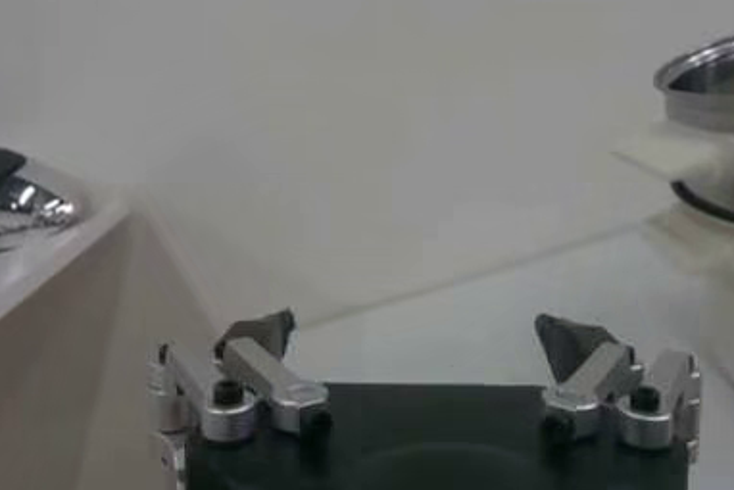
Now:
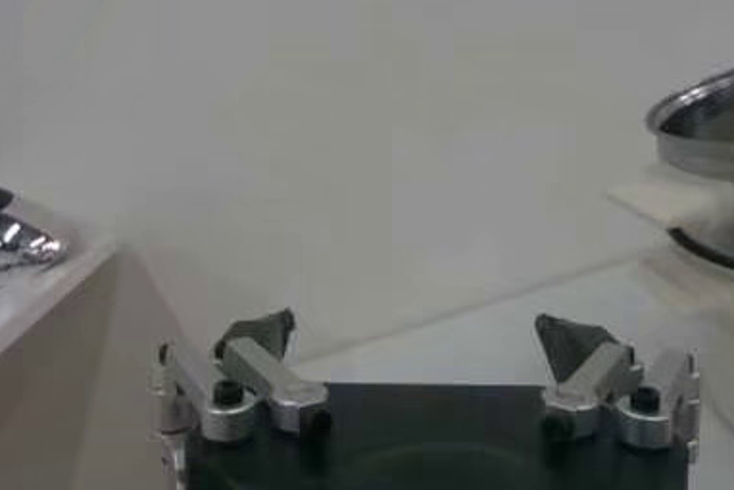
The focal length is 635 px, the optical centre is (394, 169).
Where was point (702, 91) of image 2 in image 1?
[714, 52]
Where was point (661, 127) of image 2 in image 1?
[670, 86]
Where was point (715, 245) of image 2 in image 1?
[719, 199]
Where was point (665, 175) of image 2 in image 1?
[672, 131]
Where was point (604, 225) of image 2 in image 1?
[612, 194]
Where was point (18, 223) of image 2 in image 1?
[32, 186]
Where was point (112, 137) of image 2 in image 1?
[123, 102]
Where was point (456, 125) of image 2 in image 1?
[465, 92]
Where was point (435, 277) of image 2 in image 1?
[443, 244]
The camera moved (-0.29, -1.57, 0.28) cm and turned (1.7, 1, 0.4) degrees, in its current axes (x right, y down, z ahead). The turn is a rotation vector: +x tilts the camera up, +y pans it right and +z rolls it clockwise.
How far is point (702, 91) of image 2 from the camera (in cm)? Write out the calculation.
In image 1: (714, 52)
Lens distortion: small
Corrected for the turn = (714, 52) rotated by (-1.7, -1, -0.4) degrees = (698, 70)
Shift in y = 70 − 91 = -21 px
Pixels from centre = 70 − 169 = -99 px
Depth = (focal length × move down − pixels from centre × move ahead) / shift = (635 × (-1.57) − (-99) × 0.28) / (-21) = (-996.95 − (-27.72)) / (-21) = -969.23 / (-21) = 46.2 cm
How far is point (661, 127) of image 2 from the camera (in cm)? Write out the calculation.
In image 1: (670, 86)
Lens distortion: small
Corrected for the turn = (670, 86) rotated by (-1.7, -1, -0.4) degrees = (655, 104)
Shift in y = 104 − 127 = -23 px
Pixels from centre = 104 − 169 = -65 px
Depth = (focal length × move down − pixels from centre × move ahead) / shift = (635 × (-1.57) − (-65) × 0.28) / (-23) = (-996.95 − (-18.2)) / (-23) = -978.75 / (-23) = 42.6 cm
